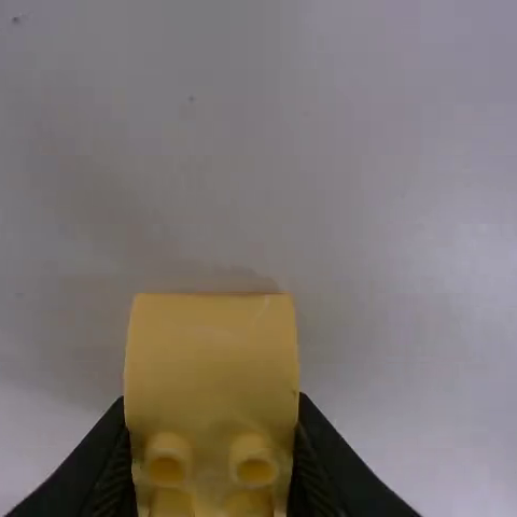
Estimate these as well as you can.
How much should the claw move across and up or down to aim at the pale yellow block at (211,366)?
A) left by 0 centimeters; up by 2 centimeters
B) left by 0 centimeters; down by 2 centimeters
A
